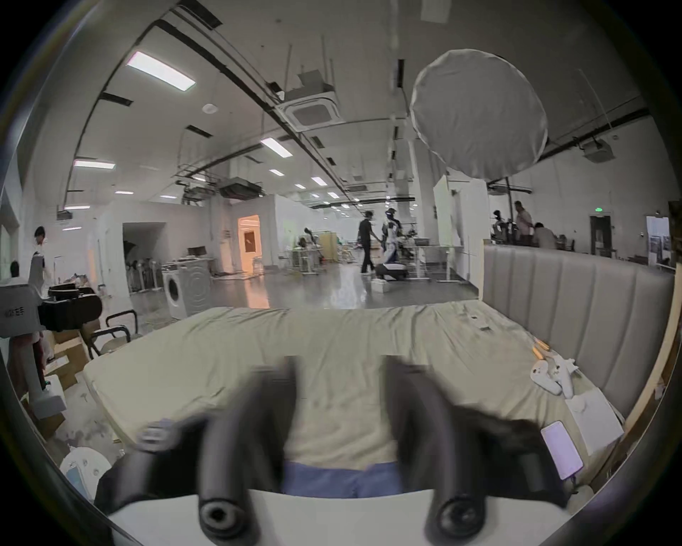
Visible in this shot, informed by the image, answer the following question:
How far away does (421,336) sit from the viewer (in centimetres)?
76.9

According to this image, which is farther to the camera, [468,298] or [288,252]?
[288,252]

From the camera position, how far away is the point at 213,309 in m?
1.34

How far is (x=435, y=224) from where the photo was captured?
207.29 inches

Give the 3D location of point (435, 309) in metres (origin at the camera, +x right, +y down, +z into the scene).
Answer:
(0.529, 0.205, 1.040)

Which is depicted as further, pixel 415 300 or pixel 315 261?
pixel 315 261

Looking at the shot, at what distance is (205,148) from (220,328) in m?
8.10

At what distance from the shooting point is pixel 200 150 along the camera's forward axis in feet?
18.14

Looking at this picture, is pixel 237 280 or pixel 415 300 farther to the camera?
pixel 237 280

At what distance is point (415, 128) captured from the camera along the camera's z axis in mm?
1023

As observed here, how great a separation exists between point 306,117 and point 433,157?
422.6cm

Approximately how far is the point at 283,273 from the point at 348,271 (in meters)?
2.21

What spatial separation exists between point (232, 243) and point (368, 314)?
7.97m

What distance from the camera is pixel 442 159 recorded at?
1.10 metres

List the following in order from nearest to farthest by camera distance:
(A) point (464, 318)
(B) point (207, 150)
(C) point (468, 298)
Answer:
(A) point (464, 318) < (C) point (468, 298) < (B) point (207, 150)

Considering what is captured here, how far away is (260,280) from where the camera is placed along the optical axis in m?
5.49

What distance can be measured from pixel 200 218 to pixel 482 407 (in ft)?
29.95

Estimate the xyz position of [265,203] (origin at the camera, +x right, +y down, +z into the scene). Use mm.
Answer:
(-2927, -2714, 7183)

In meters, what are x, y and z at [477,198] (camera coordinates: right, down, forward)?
(2.014, -1.096, 2.410)

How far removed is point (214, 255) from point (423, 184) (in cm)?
784.6

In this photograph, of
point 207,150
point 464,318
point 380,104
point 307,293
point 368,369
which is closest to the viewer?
point 368,369

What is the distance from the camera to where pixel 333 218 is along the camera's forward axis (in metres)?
7.83

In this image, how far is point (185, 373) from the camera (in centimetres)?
52.8
